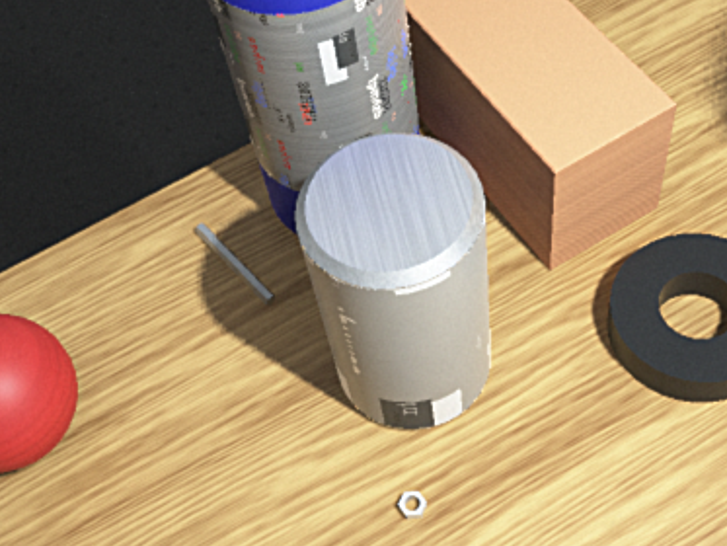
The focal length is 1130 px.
Between the surface at [291, 482] and the can @ [400, 275], which is at greater depth?
surface at [291, 482]

Estimate the distance that separates the can @ [400, 275] and the box @ [536, 102]. In millimetres, please. Leave out the unit.
130

Can you tell how far the surface at [94, 379] is from the camera (millimetres)? Leave out the unit.
506

Tell me the distance from the camera to the box @ [536, 102]. In millimetres, please. Leave out the unit.
467

Please tell me the depth of the surface at [408, 67] as seen from the camera. In millimetres, please. Leave out the unit.
469

The surface at [443, 80] is less than 1000 mm from camera, true? Yes or no?
Yes.

Find the real distance, not the image one, between the surface at [291, 482] and the surface at [443, 80]. In millimetres, please. Leave out the unit.
189

Where along the depth axis is the surface at [628, 367], counting from the camera (millimetres)? Leave out the unit.
476

